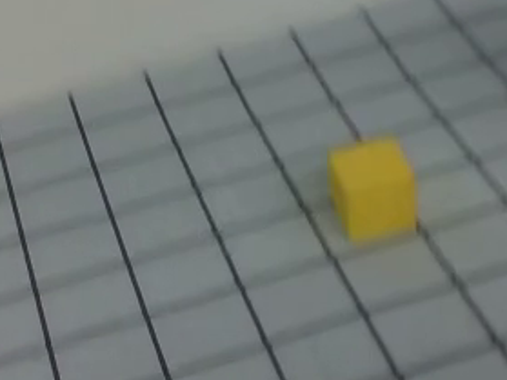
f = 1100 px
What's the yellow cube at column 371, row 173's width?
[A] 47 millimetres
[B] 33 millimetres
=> A
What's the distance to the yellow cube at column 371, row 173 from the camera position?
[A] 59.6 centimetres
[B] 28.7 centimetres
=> A
